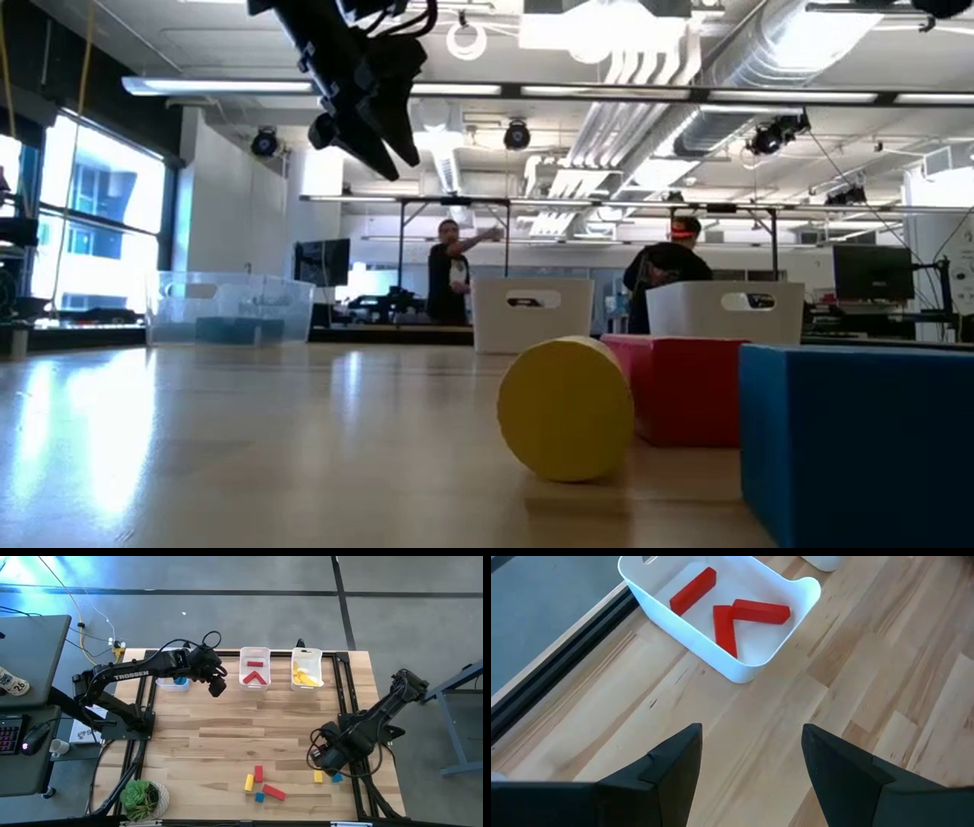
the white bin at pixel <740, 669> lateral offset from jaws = 4mm to the left
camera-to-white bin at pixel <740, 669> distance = 256mm
